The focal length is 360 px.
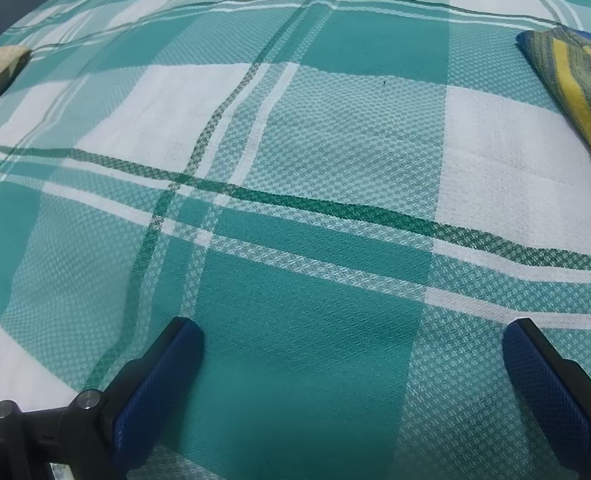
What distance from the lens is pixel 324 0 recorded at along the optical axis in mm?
198

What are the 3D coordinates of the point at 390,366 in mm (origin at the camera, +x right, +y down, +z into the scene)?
(23, 33, 85)

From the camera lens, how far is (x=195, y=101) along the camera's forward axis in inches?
6.11

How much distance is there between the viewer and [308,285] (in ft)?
0.32

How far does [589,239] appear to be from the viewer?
8.8 centimetres

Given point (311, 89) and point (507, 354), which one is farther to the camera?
point (311, 89)

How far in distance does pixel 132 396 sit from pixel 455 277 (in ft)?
0.29

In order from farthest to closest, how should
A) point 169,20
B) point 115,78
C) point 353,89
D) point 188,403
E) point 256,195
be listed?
point 169,20 > point 115,78 > point 353,89 > point 256,195 > point 188,403

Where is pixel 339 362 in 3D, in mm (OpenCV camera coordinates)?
(11, 32, 88)

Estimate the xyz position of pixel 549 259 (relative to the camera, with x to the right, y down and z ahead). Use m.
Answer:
(0.077, 0.007, 0.089)

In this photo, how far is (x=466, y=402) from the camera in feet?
0.26

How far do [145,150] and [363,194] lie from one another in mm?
96

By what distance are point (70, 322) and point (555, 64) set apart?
23.1 centimetres

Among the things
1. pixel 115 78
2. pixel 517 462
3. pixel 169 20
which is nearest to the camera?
pixel 517 462

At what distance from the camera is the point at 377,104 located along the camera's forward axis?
0.13m

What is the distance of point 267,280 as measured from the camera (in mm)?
100

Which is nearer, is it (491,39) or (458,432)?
(458,432)

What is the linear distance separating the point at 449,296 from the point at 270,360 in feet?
0.17

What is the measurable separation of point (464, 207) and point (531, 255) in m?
0.03

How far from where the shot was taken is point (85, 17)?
13.15 inches

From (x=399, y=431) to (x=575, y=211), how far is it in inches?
3.61

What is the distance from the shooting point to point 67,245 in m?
0.12

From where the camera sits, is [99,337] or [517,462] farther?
[99,337]
